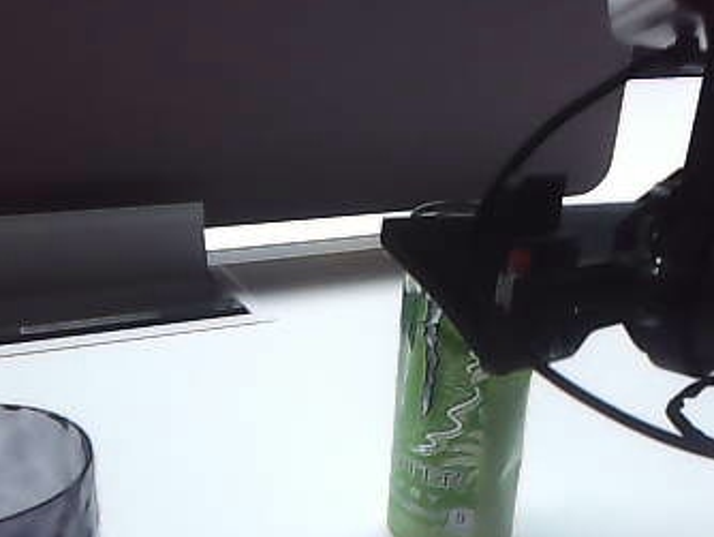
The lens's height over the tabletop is 24.7 centimetres.
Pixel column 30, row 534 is 8.9 centimetres above the tabletop.
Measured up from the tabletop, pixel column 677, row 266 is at 15.7 centimetres.
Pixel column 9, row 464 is 7.5 centimetres above the tabletop.
